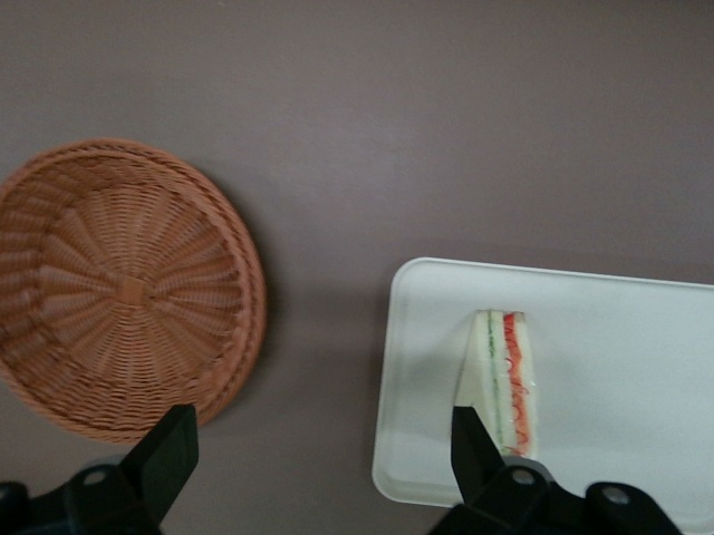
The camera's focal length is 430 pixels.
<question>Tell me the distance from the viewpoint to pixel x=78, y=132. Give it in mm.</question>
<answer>Roughly 443 millimetres</answer>
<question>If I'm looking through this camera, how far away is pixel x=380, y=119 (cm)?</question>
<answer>Roughly 42.5 centimetres</answer>
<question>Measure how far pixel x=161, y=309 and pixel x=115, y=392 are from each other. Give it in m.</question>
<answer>Roughly 0.104 metres</answer>
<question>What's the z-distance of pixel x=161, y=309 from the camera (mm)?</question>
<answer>Roughly 446 millimetres</answer>
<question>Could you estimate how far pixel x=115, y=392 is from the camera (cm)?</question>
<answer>Roughly 45.4 centimetres</answer>
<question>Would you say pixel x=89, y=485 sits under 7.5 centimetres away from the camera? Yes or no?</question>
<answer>No</answer>
